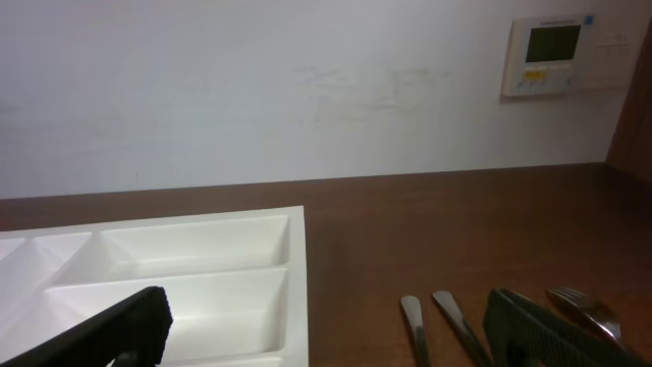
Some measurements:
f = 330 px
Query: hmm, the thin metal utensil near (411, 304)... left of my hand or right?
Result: Right
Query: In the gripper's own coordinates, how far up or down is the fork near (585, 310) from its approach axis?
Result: Down: 6.6 inches
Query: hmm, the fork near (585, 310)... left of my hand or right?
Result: Right
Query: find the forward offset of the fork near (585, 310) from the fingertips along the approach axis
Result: 6.3 inches
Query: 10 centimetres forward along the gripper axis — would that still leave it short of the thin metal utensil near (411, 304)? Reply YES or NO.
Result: YES
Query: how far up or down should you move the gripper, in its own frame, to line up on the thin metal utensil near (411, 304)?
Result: Down: 7.3 inches
